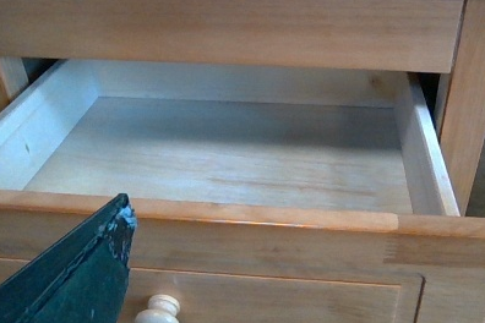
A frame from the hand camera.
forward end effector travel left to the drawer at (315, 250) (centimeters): 10.1
